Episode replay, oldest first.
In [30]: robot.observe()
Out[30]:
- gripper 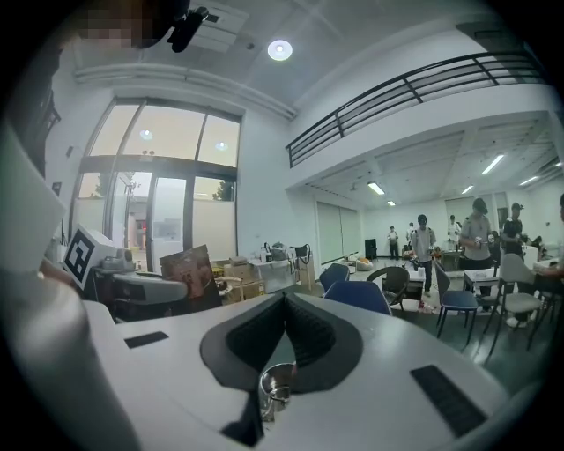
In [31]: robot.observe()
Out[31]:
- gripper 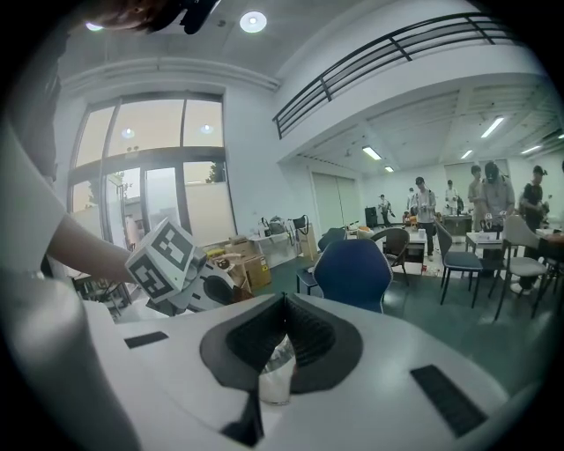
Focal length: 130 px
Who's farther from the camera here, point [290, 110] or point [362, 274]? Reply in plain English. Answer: In this photo, of point [290, 110] and point [362, 274], the more distant one is point [290, 110].
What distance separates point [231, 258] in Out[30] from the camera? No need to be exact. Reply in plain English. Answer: The depth of point [231, 258] in Out[30] is 2.6 m.
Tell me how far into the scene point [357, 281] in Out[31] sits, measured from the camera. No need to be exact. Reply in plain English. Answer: The distance between the lens and point [357, 281] in Out[31] is 0.7 m.
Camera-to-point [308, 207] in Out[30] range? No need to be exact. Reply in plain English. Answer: Point [308, 207] in Out[30] appears at a camera distance of 4.4 m.
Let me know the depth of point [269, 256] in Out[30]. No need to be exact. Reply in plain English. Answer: Point [269, 256] in Out[30] sits 2.5 m from the camera.
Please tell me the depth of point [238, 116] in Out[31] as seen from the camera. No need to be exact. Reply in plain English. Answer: Measured from the camera, point [238, 116] in Out[31] is 2.8 m away.
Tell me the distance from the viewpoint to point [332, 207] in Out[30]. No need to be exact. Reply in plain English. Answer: Measured from the camera, point [332, 207] in Out[30] is 5.7 m away.
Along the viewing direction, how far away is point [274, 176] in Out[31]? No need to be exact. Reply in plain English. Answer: The depth of point [274, 176] in Out[31] is 3.5 m.
